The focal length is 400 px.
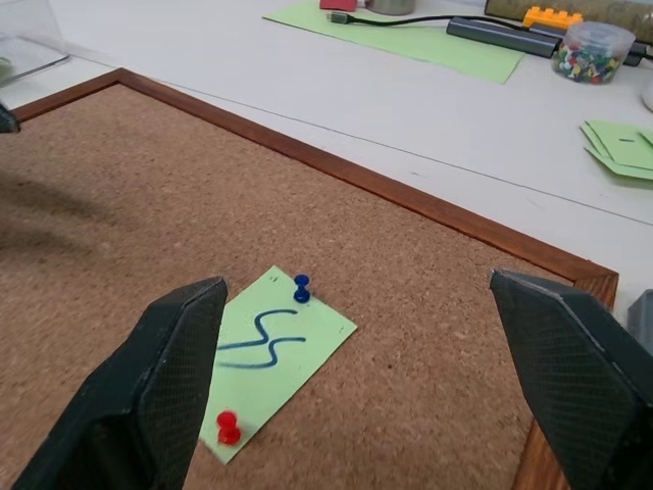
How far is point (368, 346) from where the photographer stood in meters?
0.171

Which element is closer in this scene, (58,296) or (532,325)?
(532,325)

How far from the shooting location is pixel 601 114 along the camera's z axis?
353mm

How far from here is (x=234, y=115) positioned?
0.297m

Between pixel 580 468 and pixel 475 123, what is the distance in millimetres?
309

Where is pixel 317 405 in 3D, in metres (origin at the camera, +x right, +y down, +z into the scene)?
(-0.001, 0.061, 0.153)

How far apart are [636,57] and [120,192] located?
51.9 centimetres

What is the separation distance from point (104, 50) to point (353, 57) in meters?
0.246

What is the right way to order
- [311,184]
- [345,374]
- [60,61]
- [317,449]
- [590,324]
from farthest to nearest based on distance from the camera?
[60,61] > [311,184] > [345,374] > [317,449] > [590,324]

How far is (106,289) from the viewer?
0.186m

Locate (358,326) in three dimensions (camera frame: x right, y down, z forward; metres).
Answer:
(0.017, 0.036, 0.178)

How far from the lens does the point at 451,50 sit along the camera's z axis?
0.438 meters

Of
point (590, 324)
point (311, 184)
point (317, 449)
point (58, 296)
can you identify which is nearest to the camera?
point (590, 324)

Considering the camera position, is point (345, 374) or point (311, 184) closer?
point (345, 374)

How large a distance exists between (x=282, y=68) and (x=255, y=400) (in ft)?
1.059

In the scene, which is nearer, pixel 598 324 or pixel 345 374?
pixel 598 324

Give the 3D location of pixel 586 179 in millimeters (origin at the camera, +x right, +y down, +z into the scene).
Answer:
(189, -47, 282)

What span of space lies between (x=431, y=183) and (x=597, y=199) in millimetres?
112

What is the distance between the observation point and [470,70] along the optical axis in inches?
15.88

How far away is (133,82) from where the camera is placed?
1.077 ft

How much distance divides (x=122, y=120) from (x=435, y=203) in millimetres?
228

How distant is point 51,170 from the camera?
246 millimetres

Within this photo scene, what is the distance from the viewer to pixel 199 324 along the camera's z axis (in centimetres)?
8.2
